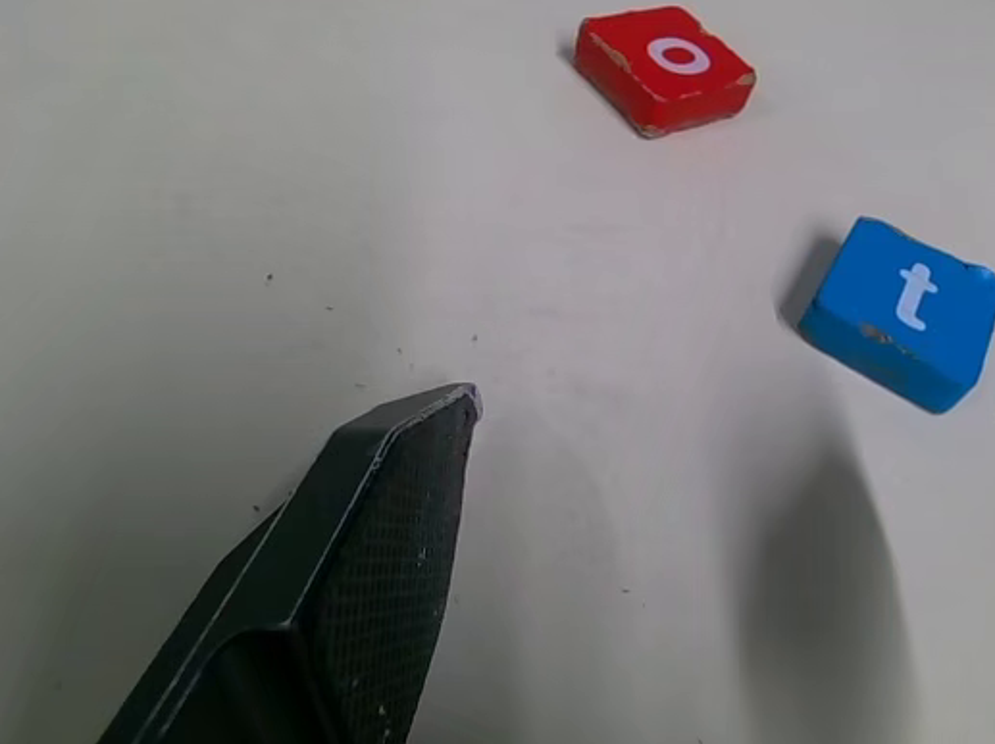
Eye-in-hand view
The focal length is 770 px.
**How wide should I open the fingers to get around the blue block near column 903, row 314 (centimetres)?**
3.1 cm

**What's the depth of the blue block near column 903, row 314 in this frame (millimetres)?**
137 mm

